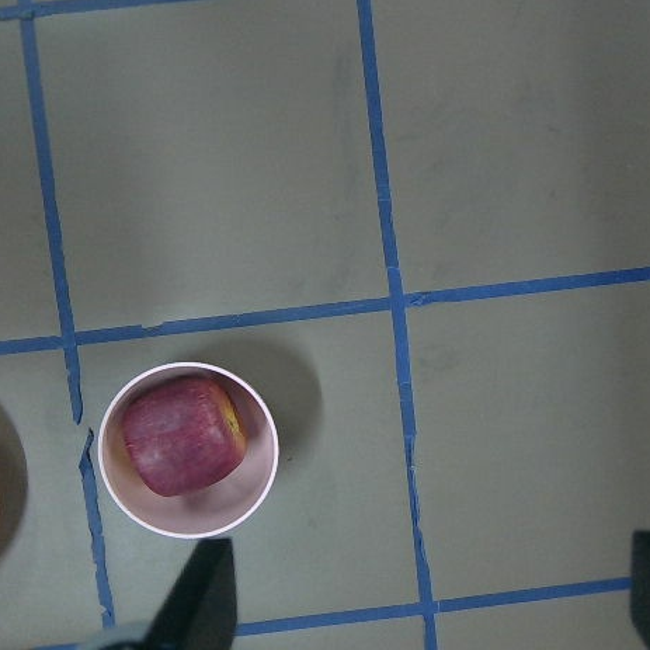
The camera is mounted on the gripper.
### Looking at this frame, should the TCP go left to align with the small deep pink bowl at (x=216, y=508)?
Yes.

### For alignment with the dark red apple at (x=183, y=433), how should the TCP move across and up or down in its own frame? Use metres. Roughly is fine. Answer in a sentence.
The in-plane displacement from the gripper axis to the dark red apple at (x=183, y=433) amounts to 0.14 metres left and 0.05 metres down.

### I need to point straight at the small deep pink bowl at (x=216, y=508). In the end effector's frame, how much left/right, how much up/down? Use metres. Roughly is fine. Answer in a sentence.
To center the small deep pink bowl at (x=216, y=508) on the tool axis, the gripper moves 0.13 metres left and 0.11 metres down.

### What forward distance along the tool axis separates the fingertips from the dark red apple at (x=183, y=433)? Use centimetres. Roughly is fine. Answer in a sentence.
The fingertips would draw level with the dark red apple at (x=183, y=433) after a forward move of 26 centimetres.

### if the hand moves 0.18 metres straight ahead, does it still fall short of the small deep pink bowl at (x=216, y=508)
Yes.

